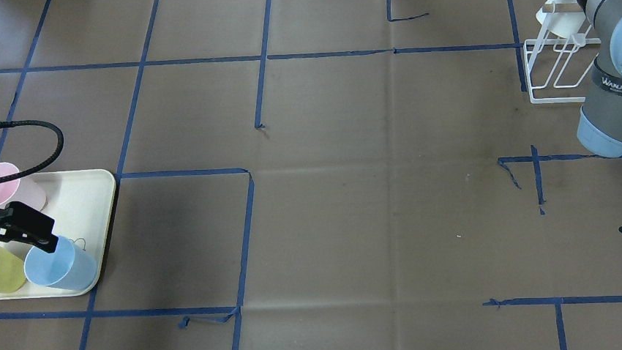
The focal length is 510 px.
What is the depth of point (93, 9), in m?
1.079
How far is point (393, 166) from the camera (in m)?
0.886
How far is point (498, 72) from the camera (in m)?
0.950
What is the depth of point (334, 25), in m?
1.016
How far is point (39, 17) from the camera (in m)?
1.072
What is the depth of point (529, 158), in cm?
87.5
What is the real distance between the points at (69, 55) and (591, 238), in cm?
104.5
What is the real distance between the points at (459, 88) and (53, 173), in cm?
74.3
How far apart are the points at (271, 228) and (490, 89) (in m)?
0.464
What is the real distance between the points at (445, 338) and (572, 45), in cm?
49.1
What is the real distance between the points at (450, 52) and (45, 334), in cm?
83.3
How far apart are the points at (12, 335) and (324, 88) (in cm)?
64.5
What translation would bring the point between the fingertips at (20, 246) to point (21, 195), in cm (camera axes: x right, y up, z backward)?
-12.3, 5.6, -17.7
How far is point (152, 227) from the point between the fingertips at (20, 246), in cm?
22.6
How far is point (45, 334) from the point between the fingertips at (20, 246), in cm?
22.6
